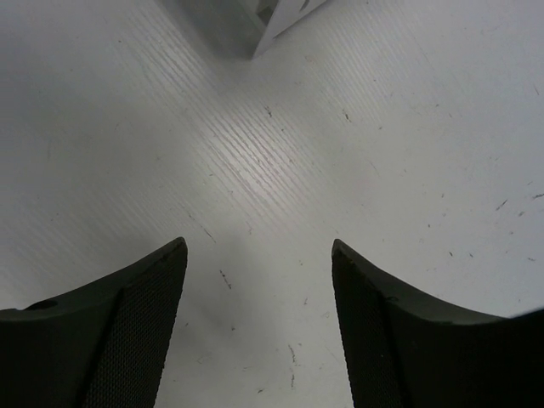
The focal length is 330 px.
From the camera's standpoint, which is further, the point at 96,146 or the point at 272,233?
the point at 272,233

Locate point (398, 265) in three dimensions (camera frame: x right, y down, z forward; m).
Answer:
(0.105, 0.047, 0.277)

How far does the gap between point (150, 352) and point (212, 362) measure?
154 millimetres

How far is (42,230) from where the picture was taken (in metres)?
0.211

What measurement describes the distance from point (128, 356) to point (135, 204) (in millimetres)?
152

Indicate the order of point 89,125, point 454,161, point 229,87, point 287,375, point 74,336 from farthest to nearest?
1. point 454,161
2. point 287,375
3. point 229,87
4. point 89,125
5. point 74,336

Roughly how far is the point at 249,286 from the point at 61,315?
187 millimetres

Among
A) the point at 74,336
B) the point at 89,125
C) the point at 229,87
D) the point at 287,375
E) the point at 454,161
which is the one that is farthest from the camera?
the point at 454,161

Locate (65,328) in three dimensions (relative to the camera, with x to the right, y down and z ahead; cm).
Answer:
(-3.9, 2.2, 6.2)

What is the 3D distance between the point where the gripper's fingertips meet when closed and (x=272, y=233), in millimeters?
100

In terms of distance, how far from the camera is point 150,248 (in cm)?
22.8

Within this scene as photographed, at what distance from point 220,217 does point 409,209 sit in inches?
6.14

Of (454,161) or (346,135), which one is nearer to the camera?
(346,135)

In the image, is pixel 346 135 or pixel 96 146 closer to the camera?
pixel 96 146

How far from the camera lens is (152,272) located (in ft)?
0.347

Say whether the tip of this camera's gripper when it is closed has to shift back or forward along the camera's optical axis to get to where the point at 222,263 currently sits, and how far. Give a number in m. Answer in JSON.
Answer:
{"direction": "forward", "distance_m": 0.092}

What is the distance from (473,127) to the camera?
28.8 cm

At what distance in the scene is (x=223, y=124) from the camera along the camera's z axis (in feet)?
0.774

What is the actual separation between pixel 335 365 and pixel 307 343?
0.106 feet

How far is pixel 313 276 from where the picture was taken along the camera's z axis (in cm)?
25.9

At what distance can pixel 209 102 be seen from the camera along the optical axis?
23.3cm

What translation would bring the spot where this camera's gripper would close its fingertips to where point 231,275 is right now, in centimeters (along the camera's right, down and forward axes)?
(-2.3, 3.2, 9.4)

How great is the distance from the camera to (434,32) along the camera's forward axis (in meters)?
0.274

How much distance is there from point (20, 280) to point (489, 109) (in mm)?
386

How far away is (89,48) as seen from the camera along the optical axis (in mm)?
212

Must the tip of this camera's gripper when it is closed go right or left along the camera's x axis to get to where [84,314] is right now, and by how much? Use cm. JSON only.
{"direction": "left", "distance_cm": 3.3}

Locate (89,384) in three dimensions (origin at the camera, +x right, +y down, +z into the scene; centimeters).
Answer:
(-3.9, 3.8, 7.1)
